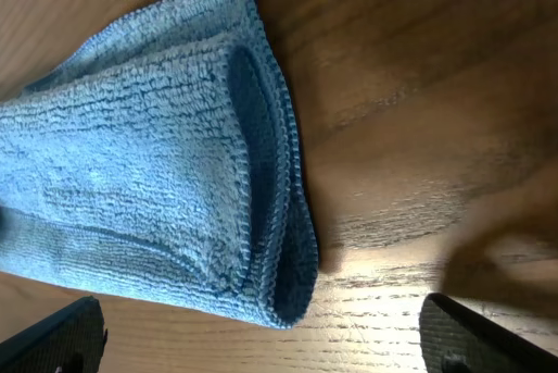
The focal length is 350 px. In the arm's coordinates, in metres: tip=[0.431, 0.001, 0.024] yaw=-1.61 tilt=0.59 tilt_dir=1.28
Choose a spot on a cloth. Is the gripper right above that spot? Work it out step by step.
Cloth: pixel (134, 162)
Going straight down, the gripper lands at: (294, 284)
Gap right in the picture: about -0.068 m
Gap up in the picture: about 0.033 m
Picture right, in the arm's axes = (cos(yaw), sin(yaw)) = (cos(-1.61), sin(-1.61)) = (-0.039, -0.999)
Picture up, in the arm's axes = (-sin(yaw), cos(yaw)) = (0.999, -0.039)
Move = gap right * picture right + gap up * picture up = -0.068 * (-0.039, -0.999) + 0.033 * (0.999, -0.039) = (0.036, 0.067) m
Target = tip + move = (0.431, 0.001) + (0.036, 0.067) = (0.467, 0.068) m
Length of the move = sqrt(0.036^2 + 0.067^2) = 0.076 m
Lined up (within 0.02 m)? 0.076 >= 0.02, so no
